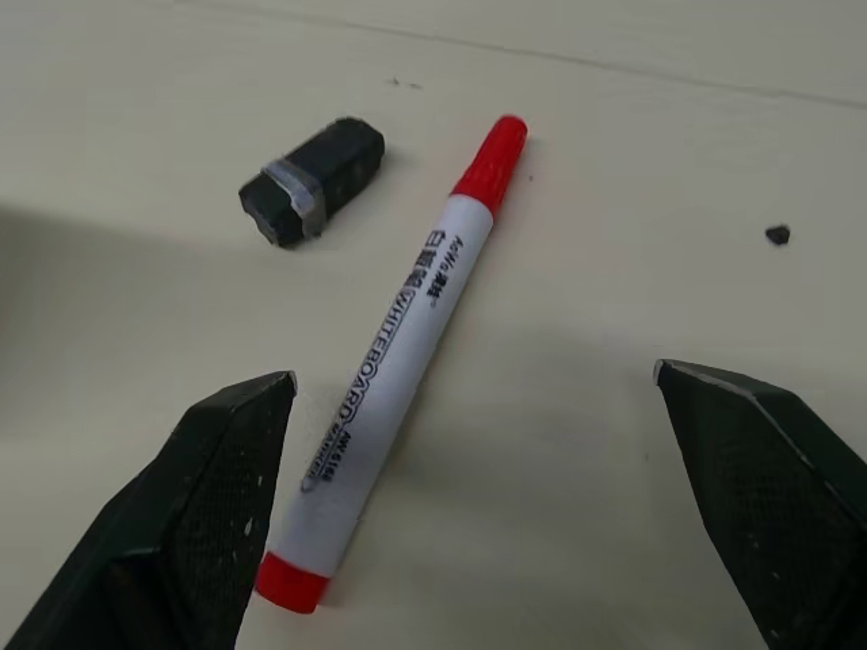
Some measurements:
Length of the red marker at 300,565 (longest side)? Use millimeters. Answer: close to 135 mm
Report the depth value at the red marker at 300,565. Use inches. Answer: Estimated at 4.1 in.
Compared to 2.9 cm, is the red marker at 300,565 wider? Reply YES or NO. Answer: NO.
